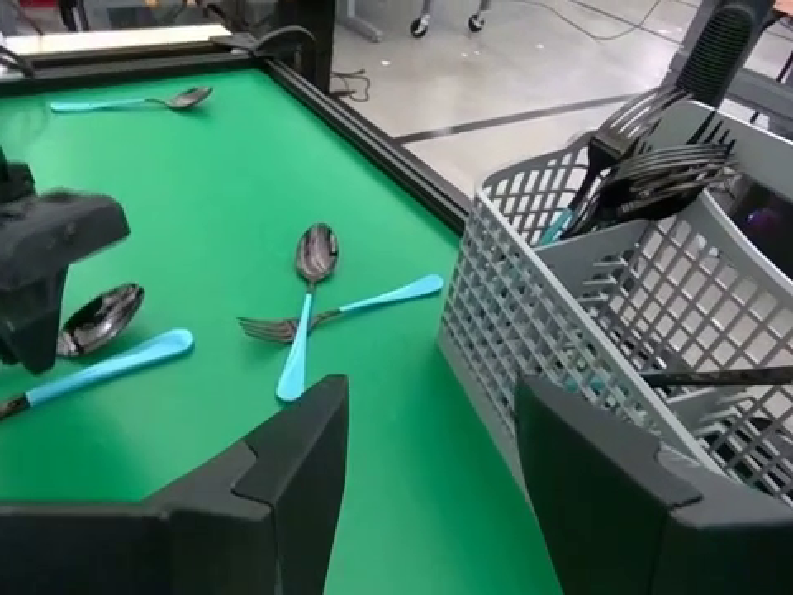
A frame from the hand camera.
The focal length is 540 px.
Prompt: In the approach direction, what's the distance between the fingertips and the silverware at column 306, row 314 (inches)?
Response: 10.9 in

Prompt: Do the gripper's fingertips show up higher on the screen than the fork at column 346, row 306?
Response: no

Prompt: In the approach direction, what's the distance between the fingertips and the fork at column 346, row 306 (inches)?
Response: 11.4 in

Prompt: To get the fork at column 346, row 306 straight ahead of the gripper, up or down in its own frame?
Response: down

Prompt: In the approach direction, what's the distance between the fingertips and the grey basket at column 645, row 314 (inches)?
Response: 7.9 in

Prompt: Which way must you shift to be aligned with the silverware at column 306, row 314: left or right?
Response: left

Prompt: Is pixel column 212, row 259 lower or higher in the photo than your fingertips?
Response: higher

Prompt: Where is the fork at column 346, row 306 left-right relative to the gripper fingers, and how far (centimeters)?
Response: left: 3.9 cm

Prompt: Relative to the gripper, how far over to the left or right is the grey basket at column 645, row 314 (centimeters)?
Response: right: 14.7 cm

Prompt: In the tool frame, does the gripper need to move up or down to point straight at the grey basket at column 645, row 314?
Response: down

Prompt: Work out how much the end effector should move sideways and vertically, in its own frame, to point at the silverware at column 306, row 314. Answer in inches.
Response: left: 2.7 in / down: 3.8 in

